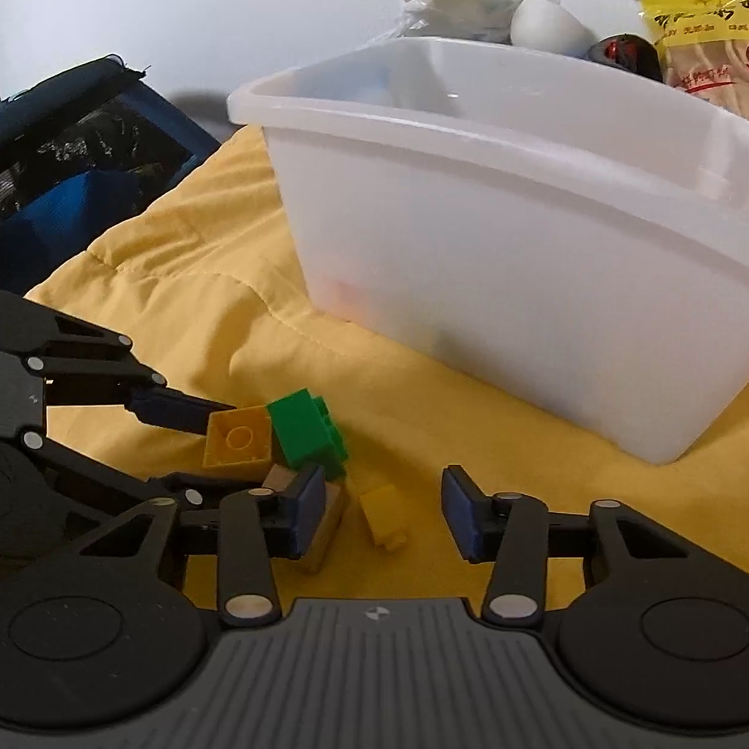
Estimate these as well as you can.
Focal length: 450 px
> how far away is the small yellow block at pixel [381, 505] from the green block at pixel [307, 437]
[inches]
It's about 1.6 inches.
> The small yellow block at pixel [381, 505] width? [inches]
Something like 0.6 inches.
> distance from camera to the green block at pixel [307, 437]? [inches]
The depth is 6.9 inches.
